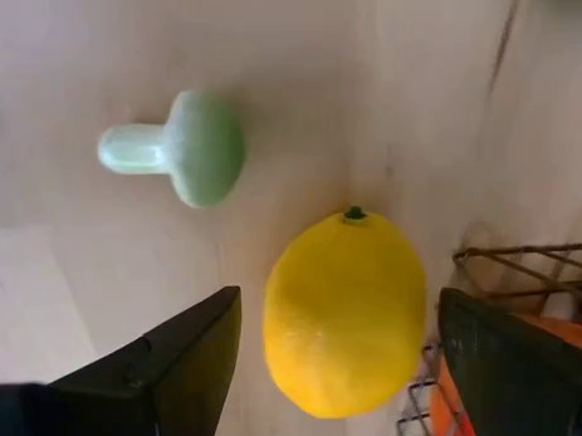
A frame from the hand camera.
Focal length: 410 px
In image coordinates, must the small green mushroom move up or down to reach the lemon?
Down.
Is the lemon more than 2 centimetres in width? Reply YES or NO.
YES.
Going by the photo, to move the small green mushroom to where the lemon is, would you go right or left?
Right.
